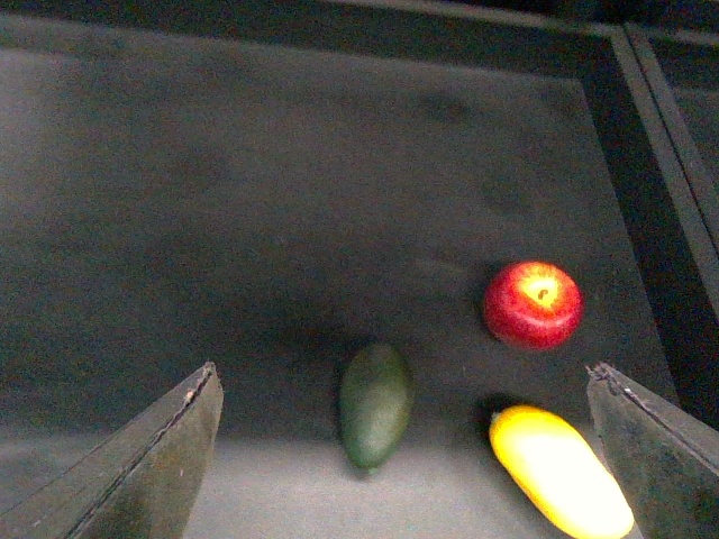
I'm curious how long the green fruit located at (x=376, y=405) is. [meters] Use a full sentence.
The actual length of the green fruit located at (x=376, y=405) is close to 0.096 m.
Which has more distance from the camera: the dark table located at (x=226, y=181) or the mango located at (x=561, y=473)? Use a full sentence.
Checking the mango located at (x=561, y=473) against the dark table located at (x=226, y=181), the farther from the camera turns out to be the dark table.
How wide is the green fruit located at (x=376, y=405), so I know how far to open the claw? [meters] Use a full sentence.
The width across the green fruit located at (x=376, y=405) works out to 0.056 m.
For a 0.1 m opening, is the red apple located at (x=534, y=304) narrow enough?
Yes
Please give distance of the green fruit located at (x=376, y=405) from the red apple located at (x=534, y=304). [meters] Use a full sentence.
The distance separating the green fruit located at (x=376, y=405) and the red apple located at (x=534, y=304) is roughly 0.151 m.
